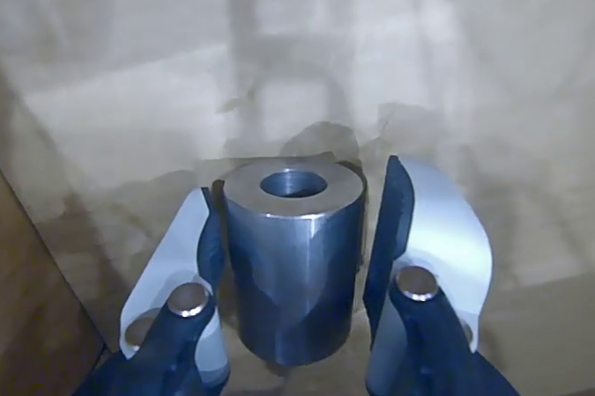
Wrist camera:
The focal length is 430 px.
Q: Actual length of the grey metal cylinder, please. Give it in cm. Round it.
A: ~6 cm
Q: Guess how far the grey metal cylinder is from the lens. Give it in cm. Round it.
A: ~11 cm
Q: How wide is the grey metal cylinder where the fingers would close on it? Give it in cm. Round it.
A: ~3 cm
